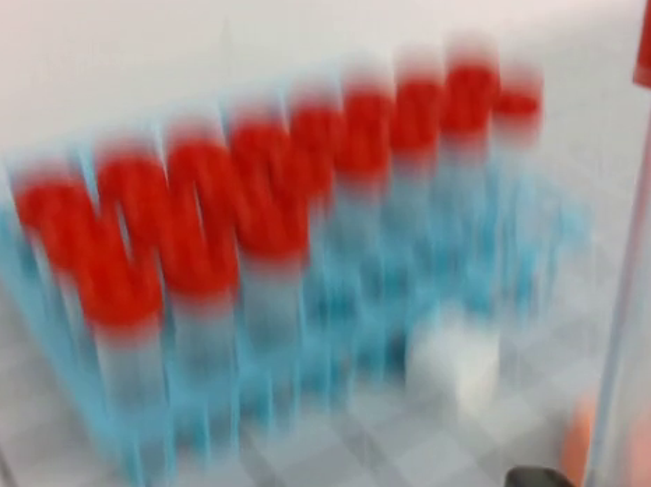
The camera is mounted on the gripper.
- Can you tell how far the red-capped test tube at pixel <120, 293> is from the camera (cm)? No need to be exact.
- around 32 centimeters
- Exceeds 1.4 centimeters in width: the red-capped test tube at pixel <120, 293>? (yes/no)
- yes
